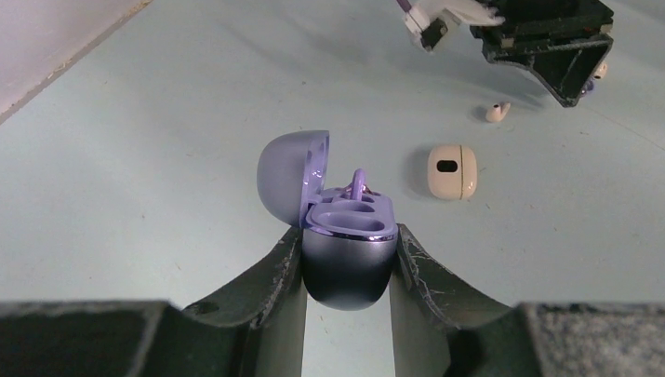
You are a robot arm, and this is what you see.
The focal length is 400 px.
- is the spot at pixel x=151, y=75 further away than 0.2 meters from cam
Reply YES or NO.
= YES
- Camera distance of the spot at pixel x=179, y=258 in metres?
= 0.387
- Check whether the distance from the camera to the spot at pixel x=415, y=61 is below 0.2 meters. Reply YES or NO.
= NO
